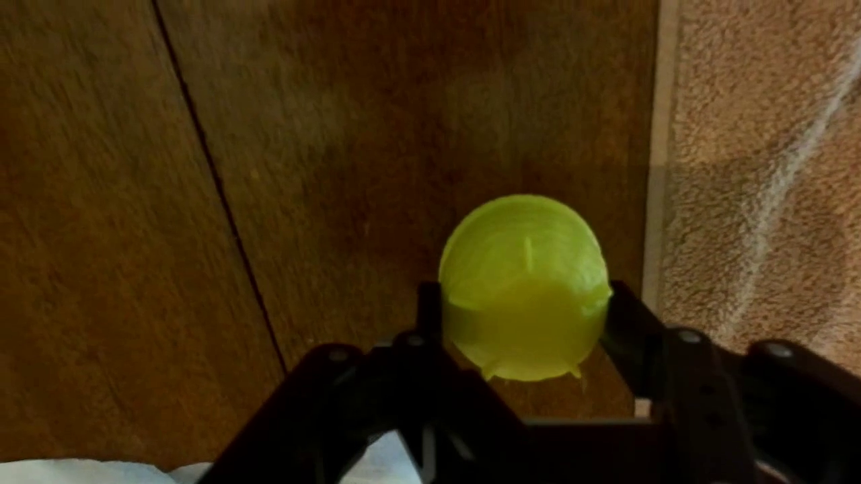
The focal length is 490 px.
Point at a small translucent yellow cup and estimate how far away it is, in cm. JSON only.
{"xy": [525, 281], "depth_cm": 13.9}
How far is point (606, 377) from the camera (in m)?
0.214
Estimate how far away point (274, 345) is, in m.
0.185
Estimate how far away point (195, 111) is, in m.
0.149
